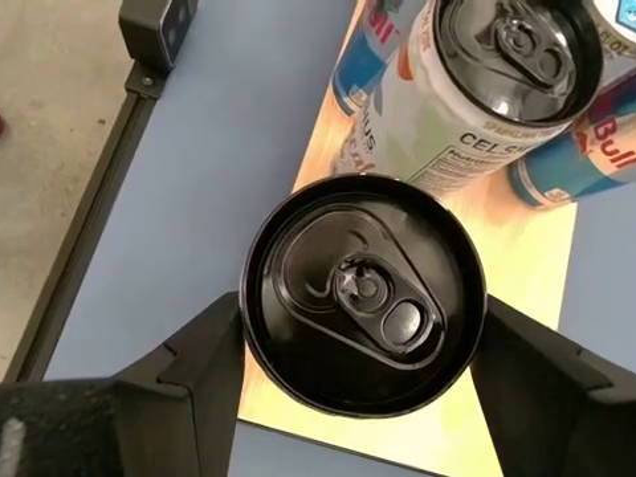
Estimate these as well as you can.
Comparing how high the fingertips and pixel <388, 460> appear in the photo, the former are higher.
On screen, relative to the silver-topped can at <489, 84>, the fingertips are lower.
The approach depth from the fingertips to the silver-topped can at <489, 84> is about 3.1 cm.
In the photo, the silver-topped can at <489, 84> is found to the right of the gripper.
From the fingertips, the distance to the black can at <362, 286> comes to 1.8 cm.
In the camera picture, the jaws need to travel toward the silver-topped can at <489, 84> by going up.
